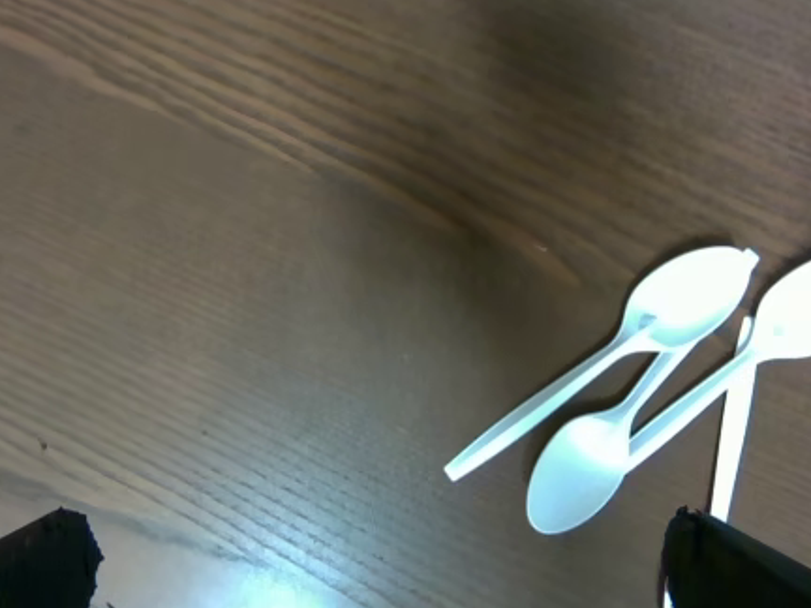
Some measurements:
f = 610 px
How far off are the gripper fingertips from the white spoon at pixel (688, 297)? A rough figure will do. Spell it out.
Answer: Two hundred fifty millimetres.
